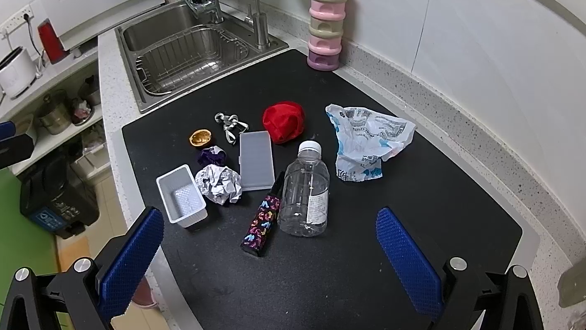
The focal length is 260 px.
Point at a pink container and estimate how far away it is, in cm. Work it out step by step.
Location: (318, 62)
Edge pixels: (306, 59), (339, 63)
Size in pixels = √((339 - 306)² + (63 - 59)²) = 33 px
True size ≈ 7.3 cm
Distance = focal length · true size / size in pixels = 260 · 7.3 / 33 = 57.5 cm
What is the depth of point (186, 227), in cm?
32.0
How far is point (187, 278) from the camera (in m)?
0.278
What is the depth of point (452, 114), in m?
0.374
